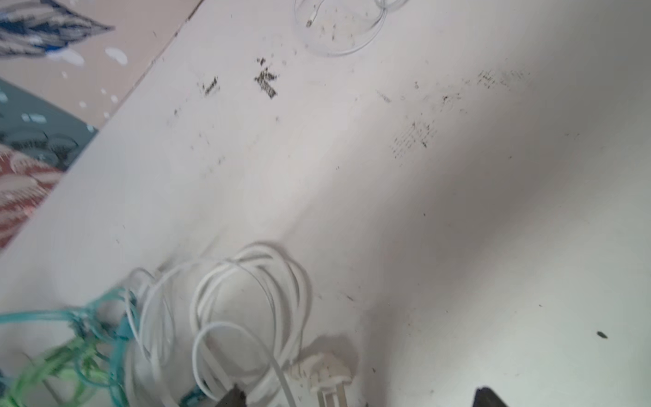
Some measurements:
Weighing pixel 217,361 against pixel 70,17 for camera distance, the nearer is pixel 217,361.
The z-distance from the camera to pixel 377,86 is 33.2 cm.
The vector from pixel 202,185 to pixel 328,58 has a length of 20.6 cm.
